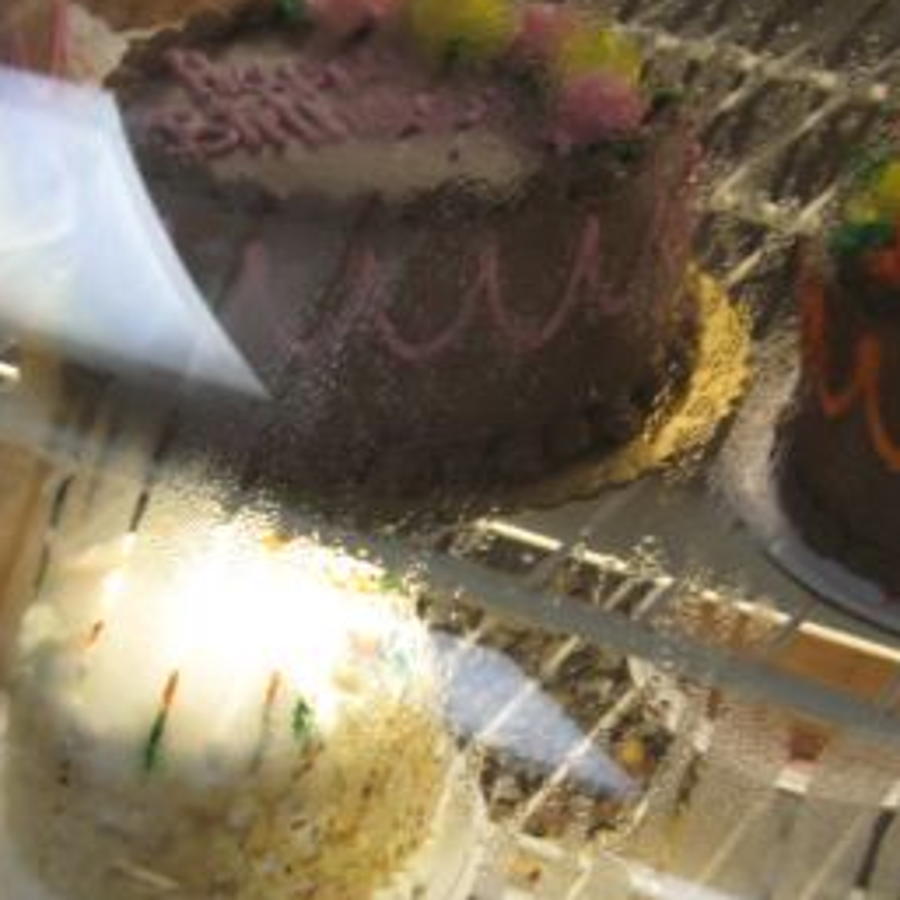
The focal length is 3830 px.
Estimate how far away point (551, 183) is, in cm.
136.5
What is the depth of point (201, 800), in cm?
151.3
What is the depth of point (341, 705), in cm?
151.5
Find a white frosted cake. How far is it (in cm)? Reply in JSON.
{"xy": [222, 740], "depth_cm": 151.2}
